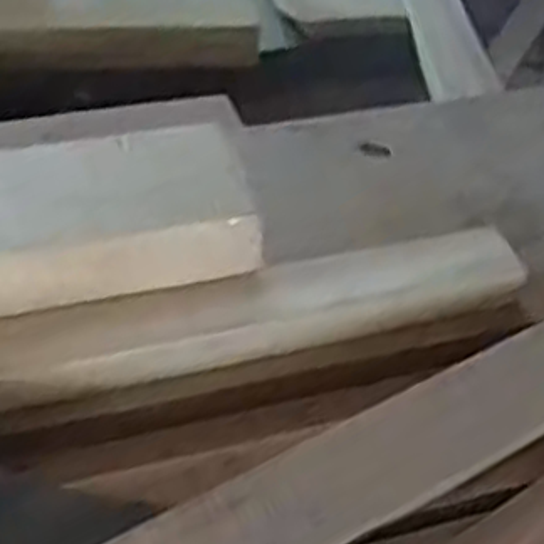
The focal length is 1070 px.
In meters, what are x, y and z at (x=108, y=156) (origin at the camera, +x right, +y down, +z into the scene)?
(-0.072, -0.051, 0.472)

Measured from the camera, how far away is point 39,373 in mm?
433

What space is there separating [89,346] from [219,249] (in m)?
0.067

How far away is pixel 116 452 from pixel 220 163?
0.133 m

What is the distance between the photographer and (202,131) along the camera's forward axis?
491mm

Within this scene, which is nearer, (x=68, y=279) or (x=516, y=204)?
(x=68, y=279)

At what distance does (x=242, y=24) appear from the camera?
0.759m

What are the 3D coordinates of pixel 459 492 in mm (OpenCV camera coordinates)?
(71, 83, 402)

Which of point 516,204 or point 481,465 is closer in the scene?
point 481,465

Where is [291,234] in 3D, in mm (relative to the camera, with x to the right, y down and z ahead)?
(10, -19, 533)

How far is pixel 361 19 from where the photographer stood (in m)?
0.824

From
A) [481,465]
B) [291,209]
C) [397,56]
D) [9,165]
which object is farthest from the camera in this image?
[397,56]

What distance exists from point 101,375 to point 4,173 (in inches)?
3.87

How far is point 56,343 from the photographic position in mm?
440

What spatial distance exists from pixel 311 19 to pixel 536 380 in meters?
0.475

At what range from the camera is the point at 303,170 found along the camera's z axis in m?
0.568

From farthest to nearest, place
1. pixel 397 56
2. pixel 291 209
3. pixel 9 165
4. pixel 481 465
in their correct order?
1. pixel 397 56
2. pixel 291 209
3. pixel 9 165
4. pixel 481 465

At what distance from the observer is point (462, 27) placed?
2.615 feet

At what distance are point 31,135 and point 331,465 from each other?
0.354 metres

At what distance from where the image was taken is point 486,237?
1.661ft

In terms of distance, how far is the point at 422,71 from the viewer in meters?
0.779

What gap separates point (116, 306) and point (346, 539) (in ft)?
0.470
